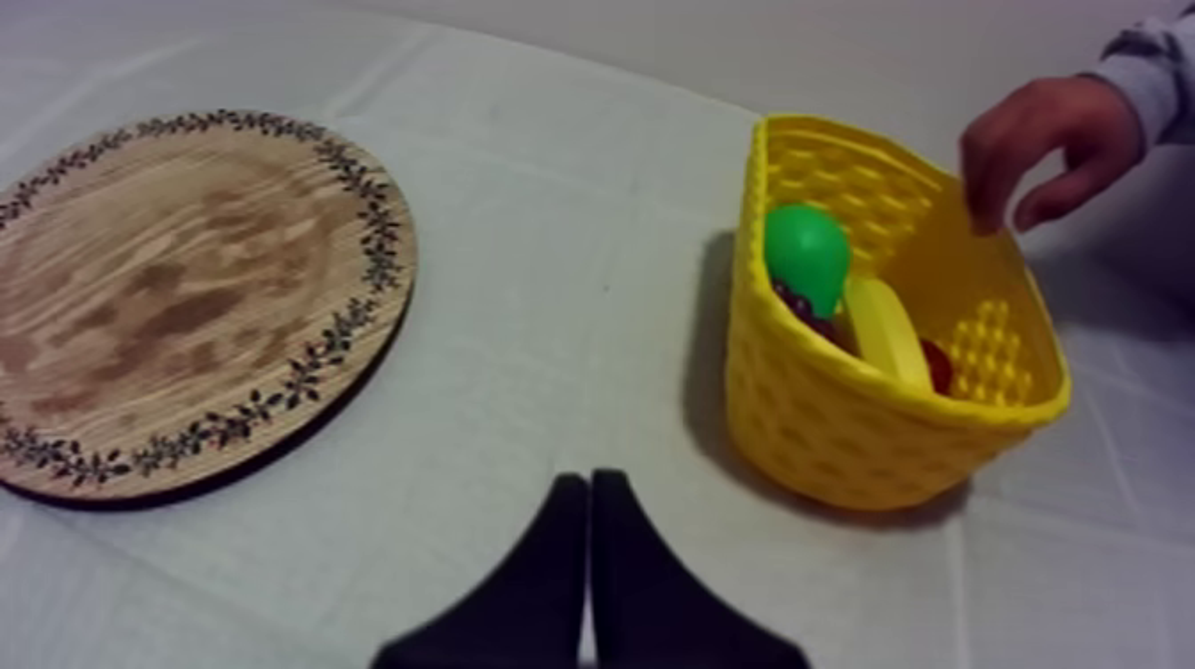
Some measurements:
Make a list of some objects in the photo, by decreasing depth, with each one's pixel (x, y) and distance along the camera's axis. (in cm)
- green toy fruit: [804, 249], 38.7 cm
- red toy fruit: [941, 374], 36.7 cm
- yellow toy banana: [879, 328], 35.2 cm
- round wooden board: [182, 296], 31.4 cm
- yellow basket: [810, 415], 28.1 cm

